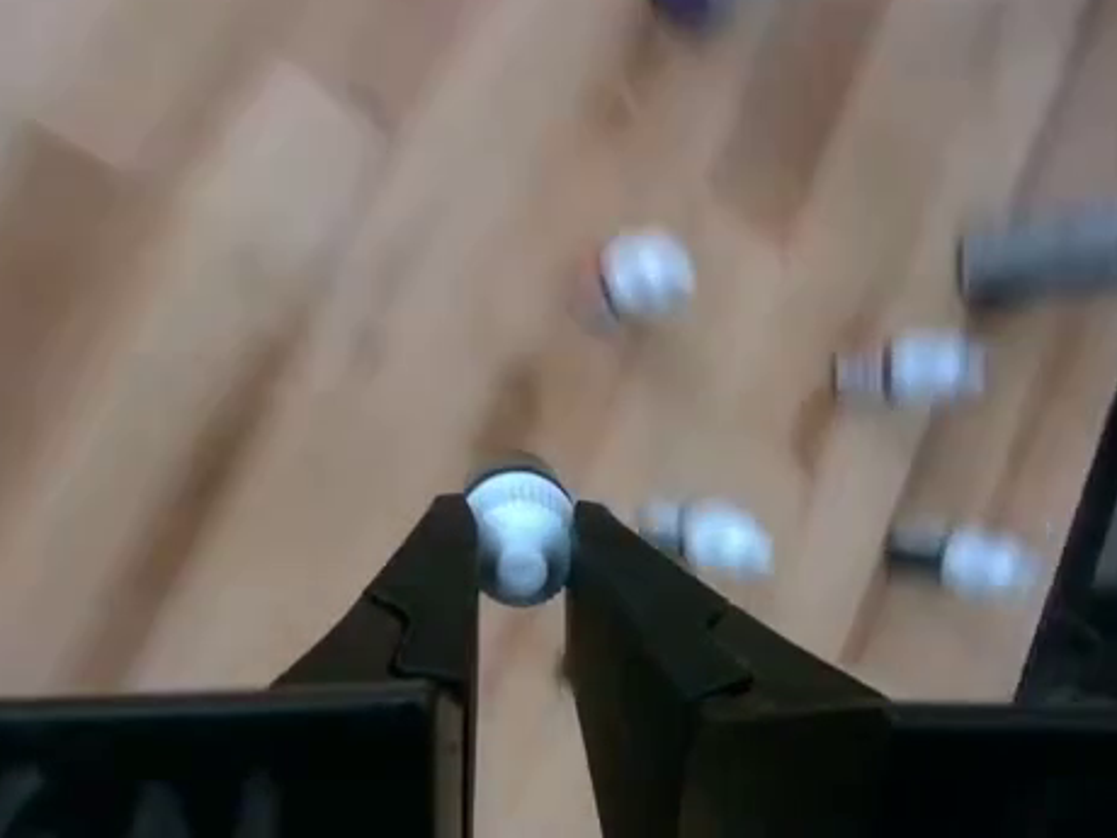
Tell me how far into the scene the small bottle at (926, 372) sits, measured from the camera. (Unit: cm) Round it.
25
